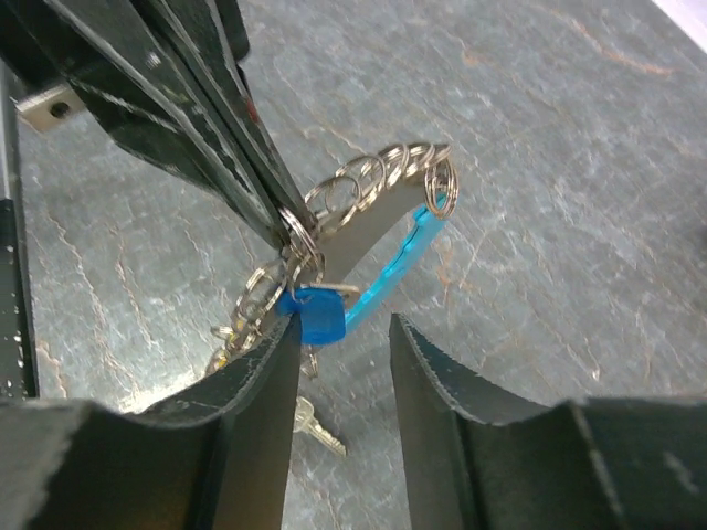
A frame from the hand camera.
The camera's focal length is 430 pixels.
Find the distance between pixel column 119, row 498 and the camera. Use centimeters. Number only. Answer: 4.0
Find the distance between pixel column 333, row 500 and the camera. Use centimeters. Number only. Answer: 26.8
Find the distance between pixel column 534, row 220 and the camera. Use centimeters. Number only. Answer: 36.6
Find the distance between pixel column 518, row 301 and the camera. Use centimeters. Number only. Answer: 33.3
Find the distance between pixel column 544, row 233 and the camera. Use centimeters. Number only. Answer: 36.2
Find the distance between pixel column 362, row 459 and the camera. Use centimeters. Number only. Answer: 27.9
